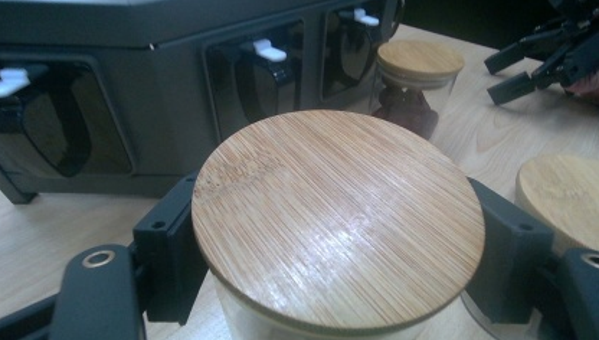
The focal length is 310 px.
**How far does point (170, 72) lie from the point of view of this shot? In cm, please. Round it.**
15 centimeters

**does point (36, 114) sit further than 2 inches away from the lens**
yes

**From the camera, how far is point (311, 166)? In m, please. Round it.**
0.08 meters

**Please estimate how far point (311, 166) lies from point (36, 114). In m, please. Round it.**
0.14 meters

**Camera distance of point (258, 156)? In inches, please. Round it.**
3 inches

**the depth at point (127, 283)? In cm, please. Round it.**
6 centimeters

